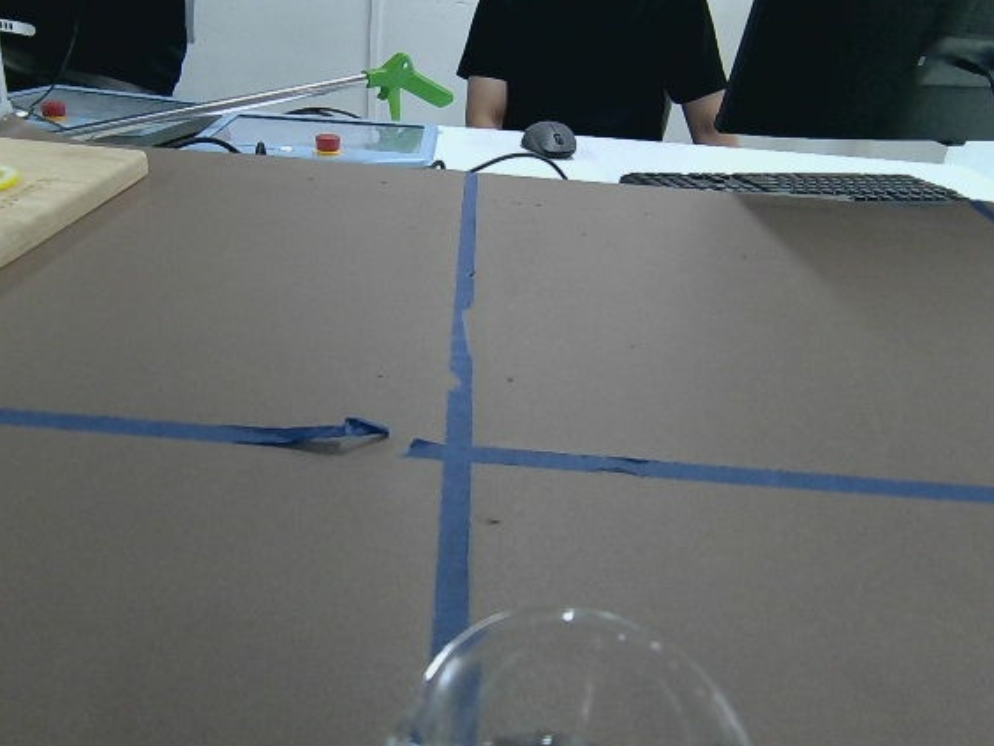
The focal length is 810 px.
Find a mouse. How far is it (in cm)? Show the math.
Pixel: (548, 140)
Endpoints: (522, 139), (575, 139)
Size in pixels = 575 − 522 = 53 px
True size ≈ 7.7 cm
Distance from the camera = focal length × true size ÷ size in pixels = 810 × 7.7 ÷ 53 = 117.7 cm
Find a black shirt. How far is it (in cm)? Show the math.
Pixel: (593, 57)
Endpoints: (471, 27), (717, 47)
Size in pixels = √((717 − 471)² + (47 − 27)²) = 247 px
True size ≈ 49.4 cm
Distance from the camera = focal length × true size ÷ size in pixels = 810 × 49.4 ÷ 247 = 162.0 cm
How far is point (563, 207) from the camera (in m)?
0.584
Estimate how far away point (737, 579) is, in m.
0.245
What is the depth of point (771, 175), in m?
1.071
